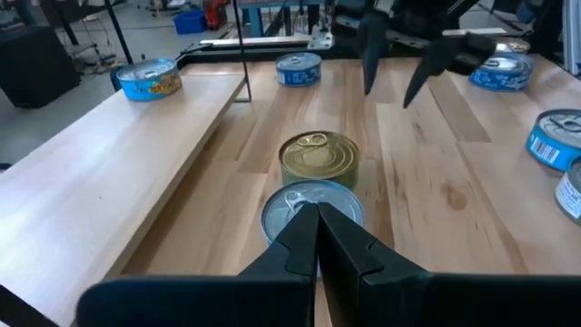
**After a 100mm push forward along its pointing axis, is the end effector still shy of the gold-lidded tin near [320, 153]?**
yes

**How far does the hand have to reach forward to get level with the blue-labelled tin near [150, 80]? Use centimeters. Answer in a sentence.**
In the pointing direction, the distance still to close between the jaws and the blue-labelled tin near [150, 80] is 32.9cm.

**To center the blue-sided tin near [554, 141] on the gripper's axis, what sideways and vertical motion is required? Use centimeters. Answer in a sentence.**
Aligning the claw with the blue-sided tin near [554, 141] in the gripper's own frame takes 25.7cm right and 2.2cm down.

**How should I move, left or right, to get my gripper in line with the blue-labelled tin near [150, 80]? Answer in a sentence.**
The side of the gripper that the blue-labelled tin near [150, 80] is on is the left.

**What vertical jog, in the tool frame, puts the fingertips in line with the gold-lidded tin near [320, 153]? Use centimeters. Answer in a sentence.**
In the end effector's frame, the vertical correction needed to align with the gold-lidded tin near [320, 153] is 3.6cm down.

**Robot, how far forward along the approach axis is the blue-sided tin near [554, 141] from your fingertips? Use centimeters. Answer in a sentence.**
Only counting the approach direction, the blue-sided tin near [554, 141] is forward of the fingertip plane by 19.3cm.

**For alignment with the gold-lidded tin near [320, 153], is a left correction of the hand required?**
no

